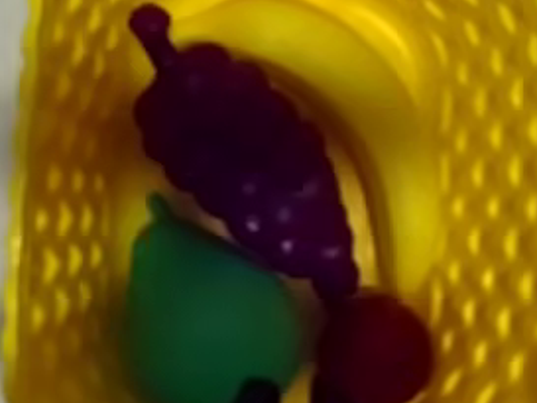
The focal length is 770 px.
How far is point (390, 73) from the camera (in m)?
0.30
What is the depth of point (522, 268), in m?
0.27
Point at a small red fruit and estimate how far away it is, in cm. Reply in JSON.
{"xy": [374, 346], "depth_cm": 28.3}
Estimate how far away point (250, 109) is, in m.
0.26
